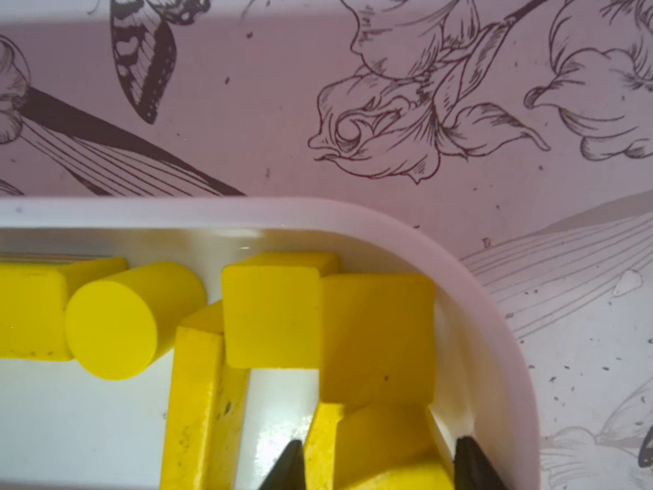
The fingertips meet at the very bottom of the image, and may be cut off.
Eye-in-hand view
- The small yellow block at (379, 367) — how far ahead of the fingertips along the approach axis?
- Around 1.1 cm forward.
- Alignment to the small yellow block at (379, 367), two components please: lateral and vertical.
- You'd go 0.0 cm to the left and 1.9 cm up.
